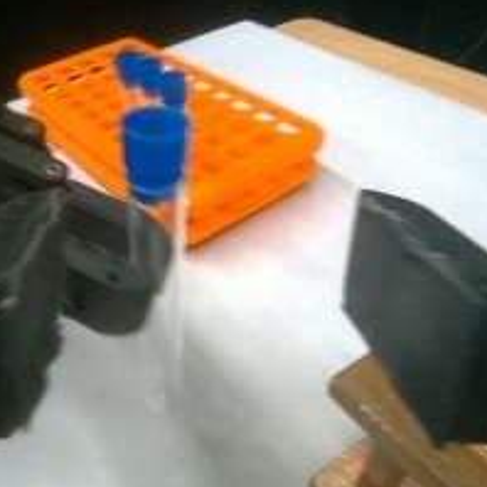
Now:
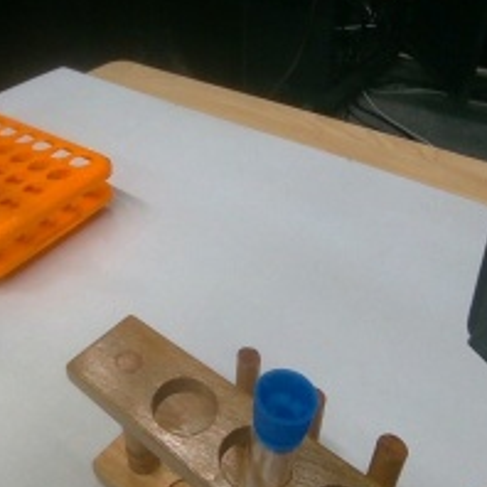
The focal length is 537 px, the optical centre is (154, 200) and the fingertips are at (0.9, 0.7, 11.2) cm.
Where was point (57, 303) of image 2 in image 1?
[254, 282]
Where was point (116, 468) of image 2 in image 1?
out of view
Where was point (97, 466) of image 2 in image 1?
[318, 485]
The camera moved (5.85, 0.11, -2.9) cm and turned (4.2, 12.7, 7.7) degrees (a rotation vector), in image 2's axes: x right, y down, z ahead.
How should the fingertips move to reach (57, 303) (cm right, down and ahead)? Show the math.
Same point in image 1: (254, 282)
Lens distortion: small
With the camera's turn undone = (254, 282) rotated by (-4.2, -12.7, -7.7) degrees = (147, 315)
Disparity in x = 147 - 57 = 90 px
Pixels from centre = 147 - 154 = -7 px
Depth = (focal length * move right - pixels from centre * move ahead) / disparity = (537 * 5.85 - (-7) * (-2.9)) / 90 = (3141.45 - 20.3) / 90 = 3121.15 / 90 = 34.7 cm
Right of the camera = (x - centre x) * depth / focal length = (57 - 154) * 34.7 / 537 = -6.3 cm
Down from the camera = (y - centre y) * depth / focal length = (303 - 200) * 34.7 / 537 = 6.7 cm
From the fingertips = (right, down, depth) - fingertips = (-6.3, 6.7, 34.7) - (0.9, 0.7, 11.2) = (-7.2, 6.0, 23.5) cm
Between the fingers? no
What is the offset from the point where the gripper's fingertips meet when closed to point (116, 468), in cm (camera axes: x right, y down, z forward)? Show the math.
Same point in image 1: out of view, so can't triangulate
Depth by eye ≈ 23.9 cm
Right of the camera = (x - centre x) * depth / focal length = (116 - 154) * 23.9 / 537 = -1.7 cm
Down from the camera = (y - centre y) * depth / focal length = (468 - 200) * 23.9 / 537 = 11.9 cm
From the fingertips = (right, down, depth) - fingertips = (-1.7, 11.9, 23.9) - (0.9, 0.7, 11.2) = (-2.6, 11.2, 12.7) cm
Between the fingers? no
